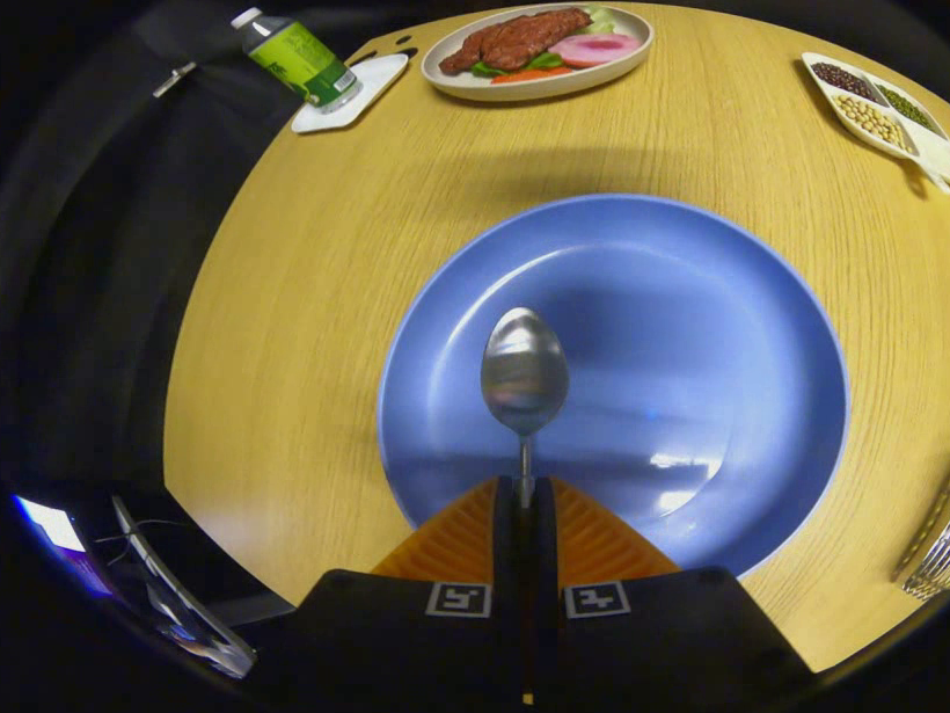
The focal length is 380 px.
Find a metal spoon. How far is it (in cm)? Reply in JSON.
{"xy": [524, 371], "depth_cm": 15.5}
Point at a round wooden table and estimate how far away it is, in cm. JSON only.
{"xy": [300, 311], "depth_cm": 24.6}
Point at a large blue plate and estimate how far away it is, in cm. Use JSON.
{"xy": [764, 368], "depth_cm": 15.2}
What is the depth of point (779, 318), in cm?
14.9
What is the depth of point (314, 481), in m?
0.209
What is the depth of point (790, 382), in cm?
14.3
